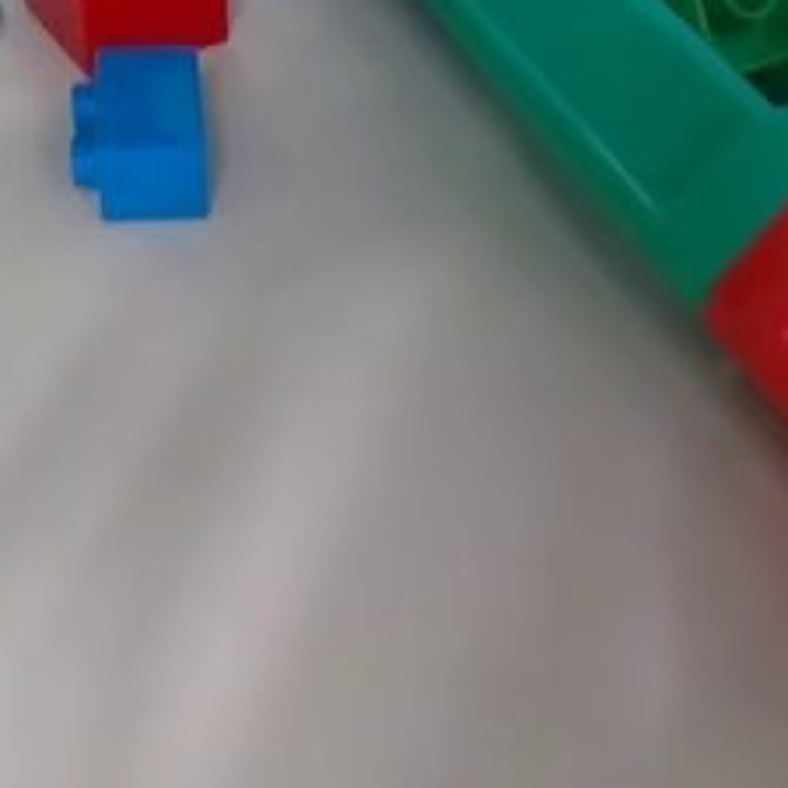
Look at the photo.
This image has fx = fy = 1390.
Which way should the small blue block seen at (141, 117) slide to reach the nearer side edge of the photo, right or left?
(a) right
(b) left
(b)
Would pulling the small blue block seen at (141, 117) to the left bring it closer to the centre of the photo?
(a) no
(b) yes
(a)
